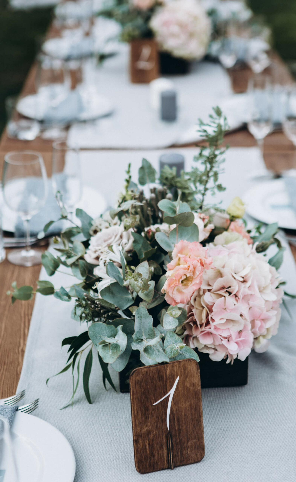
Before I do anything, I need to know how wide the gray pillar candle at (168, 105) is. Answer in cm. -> 4.2 centimetres
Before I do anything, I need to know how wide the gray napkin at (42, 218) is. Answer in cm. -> 11.1 centimetres
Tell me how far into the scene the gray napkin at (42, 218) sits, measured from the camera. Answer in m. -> 1.619 metres
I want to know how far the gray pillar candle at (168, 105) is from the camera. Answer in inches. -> 80.7 inches
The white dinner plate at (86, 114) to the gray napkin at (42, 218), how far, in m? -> 0.537 metres
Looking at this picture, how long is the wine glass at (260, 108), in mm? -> 197 millimetres
